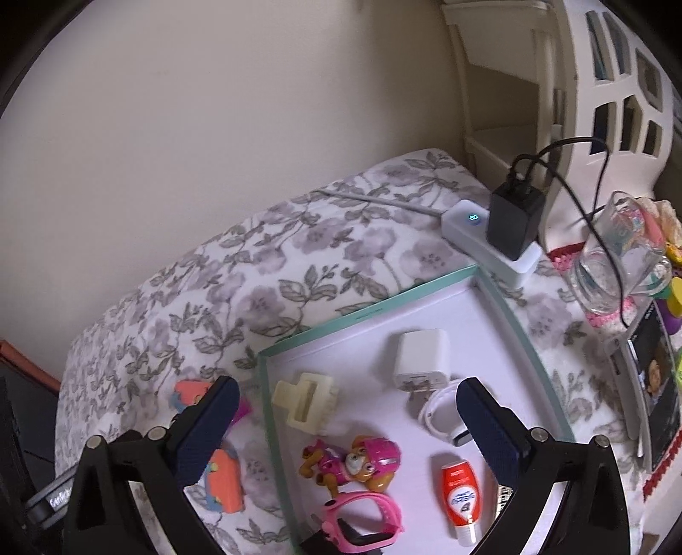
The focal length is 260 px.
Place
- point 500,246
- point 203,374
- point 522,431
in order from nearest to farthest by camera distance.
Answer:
point 522,431, point 500,246, point 203,374

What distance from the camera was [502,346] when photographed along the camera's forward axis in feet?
0.676

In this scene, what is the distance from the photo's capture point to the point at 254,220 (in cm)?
43.4

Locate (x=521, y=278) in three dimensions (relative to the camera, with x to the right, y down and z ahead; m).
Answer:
(0.174, -0.022, 0.218)

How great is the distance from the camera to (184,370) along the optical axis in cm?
30.6

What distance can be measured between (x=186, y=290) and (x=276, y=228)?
0.196m

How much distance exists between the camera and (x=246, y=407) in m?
0.247

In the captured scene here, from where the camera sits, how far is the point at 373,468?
15.8 centimetres

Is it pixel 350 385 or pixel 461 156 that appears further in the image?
pixel 461 156

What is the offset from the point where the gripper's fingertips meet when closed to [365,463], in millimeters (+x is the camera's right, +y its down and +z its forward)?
(13, 79, 32)

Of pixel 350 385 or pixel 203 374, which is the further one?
pixel 203 374

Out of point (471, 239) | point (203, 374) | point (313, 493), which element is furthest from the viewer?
point (203, 374)

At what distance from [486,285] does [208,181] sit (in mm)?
454

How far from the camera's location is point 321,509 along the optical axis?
0.575 feet

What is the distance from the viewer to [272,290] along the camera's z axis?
33.0 centimetres

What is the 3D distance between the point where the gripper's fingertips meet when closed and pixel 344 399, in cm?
11.2

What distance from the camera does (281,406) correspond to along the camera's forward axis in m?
0.214

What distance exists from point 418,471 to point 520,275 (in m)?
0.202

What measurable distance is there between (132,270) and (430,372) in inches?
25.05

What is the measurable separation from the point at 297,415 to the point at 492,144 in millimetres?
522

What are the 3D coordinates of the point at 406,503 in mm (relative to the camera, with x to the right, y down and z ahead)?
(49, 163, 161)

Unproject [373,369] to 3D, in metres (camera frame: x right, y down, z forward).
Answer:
(0.026, 0.063, 0.234)

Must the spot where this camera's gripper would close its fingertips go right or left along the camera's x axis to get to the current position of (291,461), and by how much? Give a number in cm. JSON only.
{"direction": "left", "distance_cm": 5.1}

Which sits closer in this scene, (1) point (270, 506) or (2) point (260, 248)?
(1) point (270, 506)

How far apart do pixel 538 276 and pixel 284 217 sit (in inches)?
14.72

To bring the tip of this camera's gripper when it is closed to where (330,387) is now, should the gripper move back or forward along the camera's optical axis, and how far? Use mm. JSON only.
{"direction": "forward", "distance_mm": 82}

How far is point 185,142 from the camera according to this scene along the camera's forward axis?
318 mm
